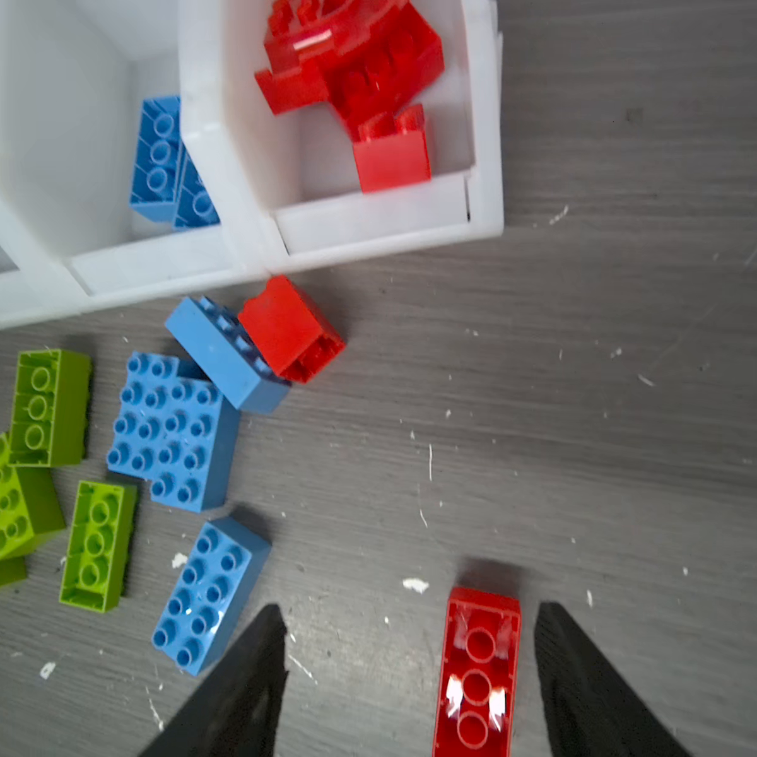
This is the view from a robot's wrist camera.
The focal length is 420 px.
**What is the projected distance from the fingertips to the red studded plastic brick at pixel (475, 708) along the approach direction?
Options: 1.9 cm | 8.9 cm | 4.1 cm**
4.1 cm

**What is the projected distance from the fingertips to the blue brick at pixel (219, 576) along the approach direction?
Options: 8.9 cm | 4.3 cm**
8.9 cm

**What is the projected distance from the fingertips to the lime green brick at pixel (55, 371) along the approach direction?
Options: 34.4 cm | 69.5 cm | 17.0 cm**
17.0 cm

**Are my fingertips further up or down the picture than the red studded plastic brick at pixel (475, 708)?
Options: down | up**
up

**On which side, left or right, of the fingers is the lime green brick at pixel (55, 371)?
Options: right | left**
left

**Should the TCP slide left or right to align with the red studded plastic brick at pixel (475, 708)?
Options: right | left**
right

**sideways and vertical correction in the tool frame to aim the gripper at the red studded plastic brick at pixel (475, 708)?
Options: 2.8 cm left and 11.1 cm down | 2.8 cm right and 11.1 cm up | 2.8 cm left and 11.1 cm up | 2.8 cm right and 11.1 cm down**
2.8 cm right and 11.1 cm down

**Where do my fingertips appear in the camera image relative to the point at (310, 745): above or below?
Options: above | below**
above

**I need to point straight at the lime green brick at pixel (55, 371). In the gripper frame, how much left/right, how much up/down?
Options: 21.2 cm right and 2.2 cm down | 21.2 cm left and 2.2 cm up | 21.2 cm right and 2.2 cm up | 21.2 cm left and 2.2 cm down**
21.2 cm left and 2.2 cm down

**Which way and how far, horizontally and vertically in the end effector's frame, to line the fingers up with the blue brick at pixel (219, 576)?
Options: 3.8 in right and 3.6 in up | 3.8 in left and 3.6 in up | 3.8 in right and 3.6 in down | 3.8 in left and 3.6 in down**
3.8 in left and 3.6 in down

